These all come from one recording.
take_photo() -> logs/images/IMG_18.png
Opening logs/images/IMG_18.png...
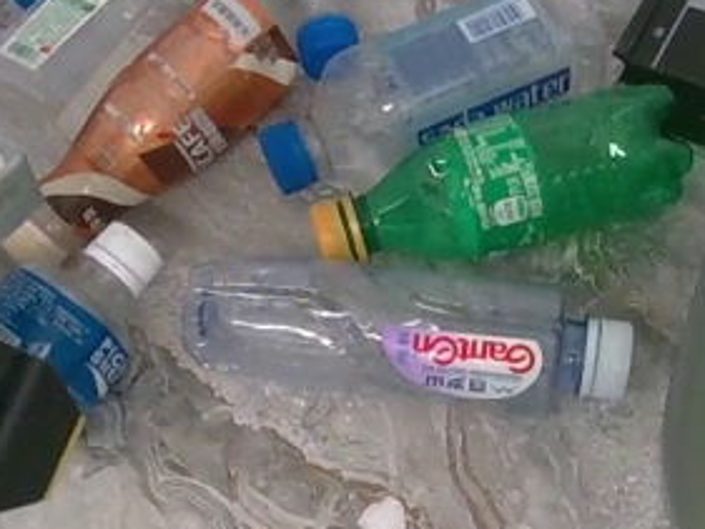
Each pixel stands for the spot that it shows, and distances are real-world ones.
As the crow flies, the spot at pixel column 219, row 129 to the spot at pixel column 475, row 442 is 19.0 cm.
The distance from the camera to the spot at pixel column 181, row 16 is 47.5 cm.
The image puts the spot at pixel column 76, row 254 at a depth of 46.1 cm.
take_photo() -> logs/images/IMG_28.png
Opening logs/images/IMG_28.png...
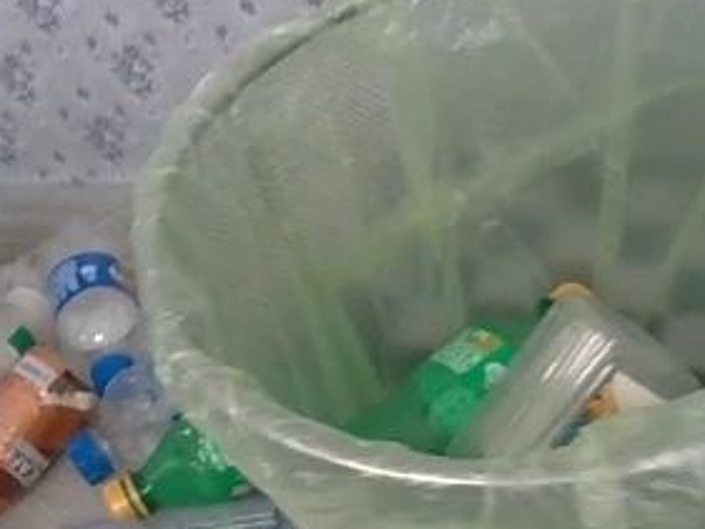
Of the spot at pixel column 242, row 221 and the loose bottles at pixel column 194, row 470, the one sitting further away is the loose bottles at pixel column 194, row 470.
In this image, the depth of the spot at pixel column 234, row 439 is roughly 26.5 cm.
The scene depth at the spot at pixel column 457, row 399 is 45.4 cm.
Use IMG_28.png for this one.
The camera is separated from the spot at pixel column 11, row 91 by 85.5 cm.
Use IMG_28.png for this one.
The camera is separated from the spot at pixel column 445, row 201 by 46.7 cm.
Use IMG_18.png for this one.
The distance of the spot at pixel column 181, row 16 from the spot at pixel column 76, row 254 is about 12.4 cm.
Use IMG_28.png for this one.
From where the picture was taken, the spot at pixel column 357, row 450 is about 24.4 cm away.
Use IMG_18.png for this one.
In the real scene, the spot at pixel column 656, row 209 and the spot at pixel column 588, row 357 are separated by 8.8 cm, point to point.
